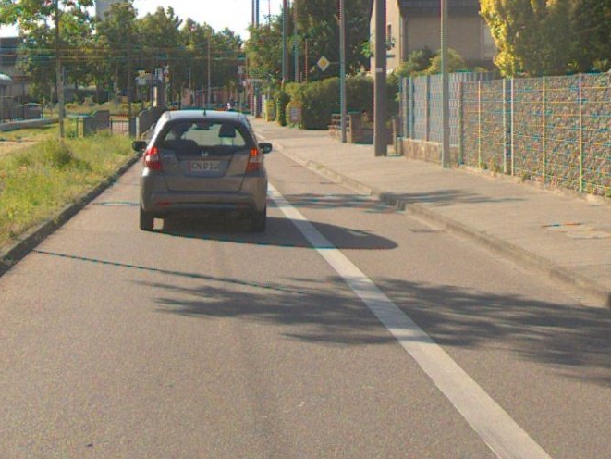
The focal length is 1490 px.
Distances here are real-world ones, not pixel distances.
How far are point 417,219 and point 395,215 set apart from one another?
931mm

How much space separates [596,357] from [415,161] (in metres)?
26.7

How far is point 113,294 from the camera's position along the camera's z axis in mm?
12905

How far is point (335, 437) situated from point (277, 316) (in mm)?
4249

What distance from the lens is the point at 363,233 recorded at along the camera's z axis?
63.7 ft

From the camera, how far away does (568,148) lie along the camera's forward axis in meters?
24.6

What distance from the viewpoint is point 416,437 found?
754 centimetres

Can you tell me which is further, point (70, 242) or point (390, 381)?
point (70, 242)

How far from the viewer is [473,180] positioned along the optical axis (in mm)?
28418

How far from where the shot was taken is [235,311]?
12.1 metres

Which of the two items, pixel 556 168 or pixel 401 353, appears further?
pixel 556 168

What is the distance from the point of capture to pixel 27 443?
23.9 feet

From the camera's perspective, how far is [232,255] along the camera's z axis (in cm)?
1645

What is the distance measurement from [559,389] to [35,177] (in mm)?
19610

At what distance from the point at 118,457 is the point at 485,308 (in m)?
5.89

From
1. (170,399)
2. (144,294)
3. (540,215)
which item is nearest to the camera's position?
(170,399)

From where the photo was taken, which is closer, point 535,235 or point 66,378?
point 66,378

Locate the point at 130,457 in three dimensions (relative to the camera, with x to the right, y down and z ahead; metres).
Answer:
(-0.82, 1.01, 7.06)

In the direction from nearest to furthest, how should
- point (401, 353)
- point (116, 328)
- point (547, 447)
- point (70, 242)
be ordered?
point (547, 447), point (401, 353), point (116, 328), point (70, 242)

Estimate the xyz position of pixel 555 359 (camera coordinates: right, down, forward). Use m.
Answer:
(1.63, 0.80, 9.89)

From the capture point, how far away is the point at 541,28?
1221 inches

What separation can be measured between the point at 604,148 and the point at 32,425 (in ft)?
52.5

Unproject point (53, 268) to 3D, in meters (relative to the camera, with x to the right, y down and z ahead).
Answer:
(-2.49, 0.37, 14.75)
